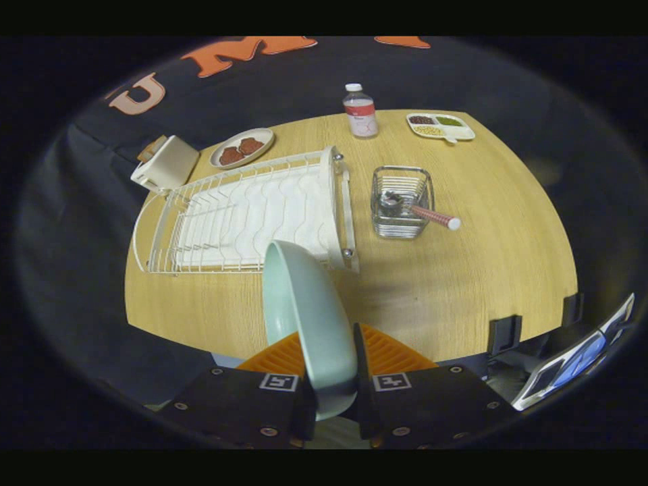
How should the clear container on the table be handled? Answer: Grip it gently by its sides and keep it level, since it looks like glass and could break.
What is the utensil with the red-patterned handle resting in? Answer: A clear glass container
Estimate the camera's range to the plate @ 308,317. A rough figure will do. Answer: Approx. 10 centimeters
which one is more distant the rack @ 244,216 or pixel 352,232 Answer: The rack @ 244,216
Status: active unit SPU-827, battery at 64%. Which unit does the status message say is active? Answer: SPU-827
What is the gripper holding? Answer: A light green bowl
